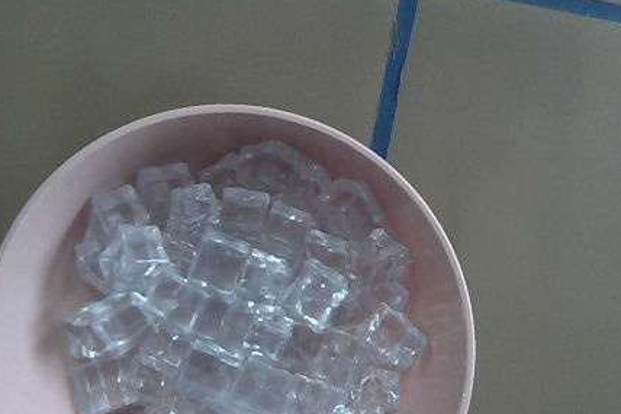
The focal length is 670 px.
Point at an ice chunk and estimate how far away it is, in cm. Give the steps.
Position in the image: (118, 207)
Endpoints: (89, 225), (140, 199)
Apparent size = √((140 - 89)² + (225 - 199)²) = 57 px
Physical size ≈ 2.5 cm
Distance = focal length · physical size / apparent size = 670 · 2.5 / 57 = 29.4 cm
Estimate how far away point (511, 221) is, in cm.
37.1
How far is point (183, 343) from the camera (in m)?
0.310
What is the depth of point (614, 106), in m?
0.373
